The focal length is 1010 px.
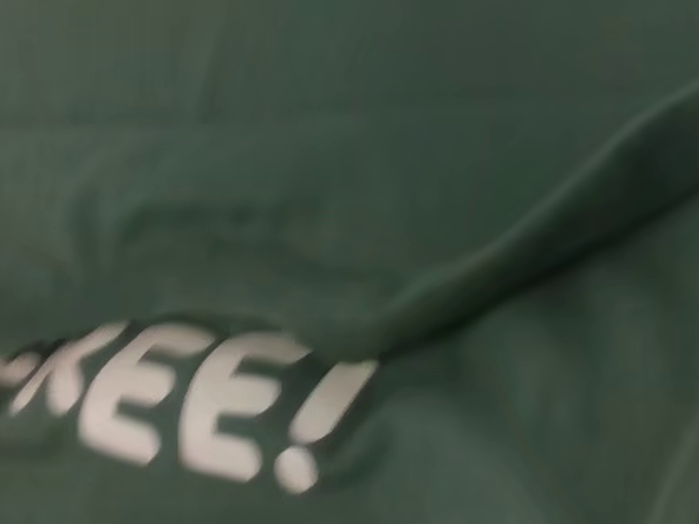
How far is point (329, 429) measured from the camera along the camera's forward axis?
0.31 meters

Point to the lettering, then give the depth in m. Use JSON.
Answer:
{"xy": [200, 421], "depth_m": 0.332}

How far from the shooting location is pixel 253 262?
35.7 cm

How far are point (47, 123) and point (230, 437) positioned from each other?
0.20 metres

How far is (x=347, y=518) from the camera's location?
0.29 meters

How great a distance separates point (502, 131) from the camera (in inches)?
12.84

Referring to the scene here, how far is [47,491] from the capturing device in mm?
361

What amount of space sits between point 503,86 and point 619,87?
4.0 centimetres

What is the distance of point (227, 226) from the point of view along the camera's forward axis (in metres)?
0.37

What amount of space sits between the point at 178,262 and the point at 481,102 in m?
0.12

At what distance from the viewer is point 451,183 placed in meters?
0.33

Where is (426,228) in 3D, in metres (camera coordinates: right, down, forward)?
(0.025, -0.011, 0.325)

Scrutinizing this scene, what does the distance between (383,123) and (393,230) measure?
0.146 feet

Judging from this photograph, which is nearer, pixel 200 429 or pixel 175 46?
pixel 200 429

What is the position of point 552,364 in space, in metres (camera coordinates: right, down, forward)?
(0.057, 0.029, 0.282)

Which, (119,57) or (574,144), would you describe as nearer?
(574,144)

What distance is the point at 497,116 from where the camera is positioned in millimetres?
330

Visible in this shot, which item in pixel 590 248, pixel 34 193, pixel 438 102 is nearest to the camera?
pixel 590 248
